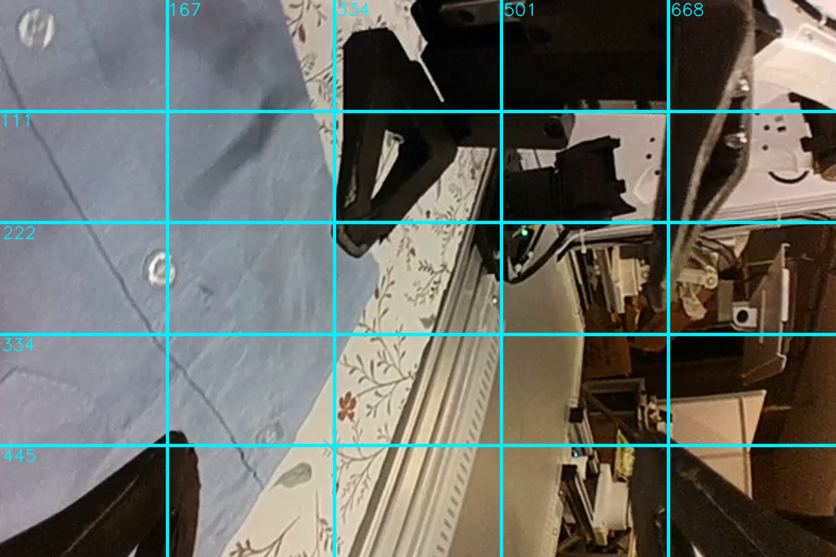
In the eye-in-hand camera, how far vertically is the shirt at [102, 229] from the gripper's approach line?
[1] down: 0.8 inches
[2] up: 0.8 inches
2
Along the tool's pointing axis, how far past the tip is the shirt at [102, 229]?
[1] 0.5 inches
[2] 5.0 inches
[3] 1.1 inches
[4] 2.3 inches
4
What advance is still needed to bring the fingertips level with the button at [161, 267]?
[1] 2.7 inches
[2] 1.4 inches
1
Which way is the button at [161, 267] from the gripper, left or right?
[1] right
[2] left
2
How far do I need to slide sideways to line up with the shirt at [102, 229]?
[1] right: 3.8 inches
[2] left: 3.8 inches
2
